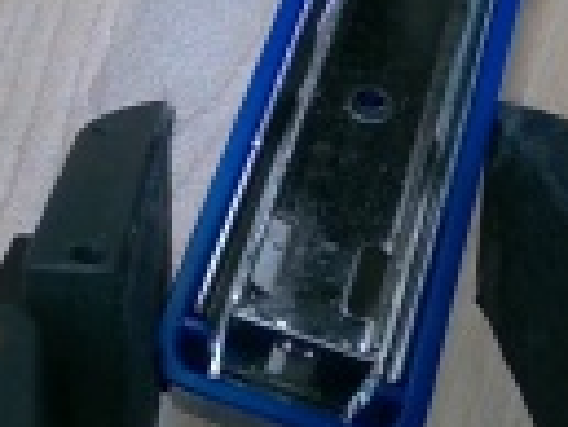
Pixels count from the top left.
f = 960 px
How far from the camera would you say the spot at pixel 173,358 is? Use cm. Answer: About 8.3 centimetres from the camera.
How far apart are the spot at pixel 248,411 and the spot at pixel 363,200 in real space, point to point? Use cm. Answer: I get 2.2 centimetres.
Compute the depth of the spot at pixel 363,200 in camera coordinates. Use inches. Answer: That's 3.6 inches.
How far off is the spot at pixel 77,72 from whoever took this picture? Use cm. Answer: It's about 14.7 centimetres away.
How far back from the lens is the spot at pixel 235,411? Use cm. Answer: 8.5 centimetres from the camera.
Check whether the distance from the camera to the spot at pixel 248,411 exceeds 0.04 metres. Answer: yes
